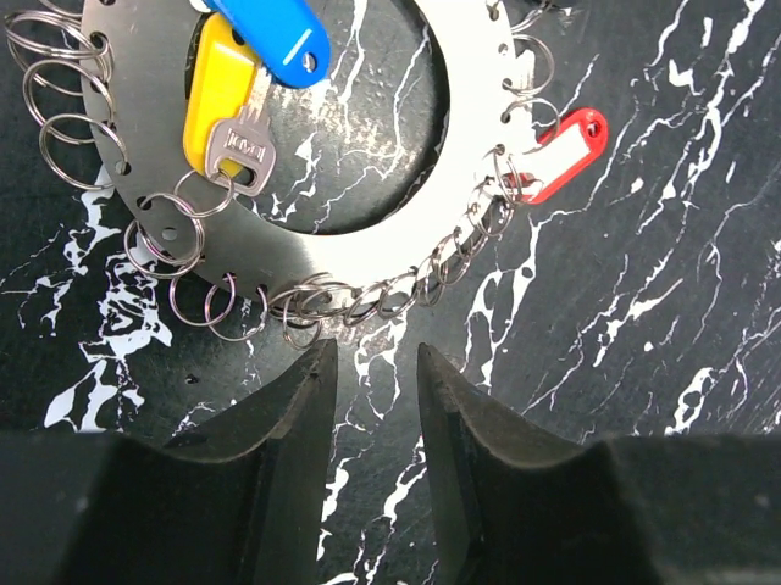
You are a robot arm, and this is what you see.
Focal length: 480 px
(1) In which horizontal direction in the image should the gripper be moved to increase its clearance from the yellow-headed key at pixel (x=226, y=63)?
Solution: right
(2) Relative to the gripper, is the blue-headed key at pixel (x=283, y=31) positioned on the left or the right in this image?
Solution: left
